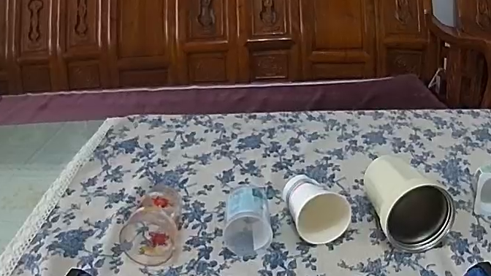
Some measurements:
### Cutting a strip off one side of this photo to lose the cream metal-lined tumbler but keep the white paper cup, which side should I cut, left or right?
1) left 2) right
2

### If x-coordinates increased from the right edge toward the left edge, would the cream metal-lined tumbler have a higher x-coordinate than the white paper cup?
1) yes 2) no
2

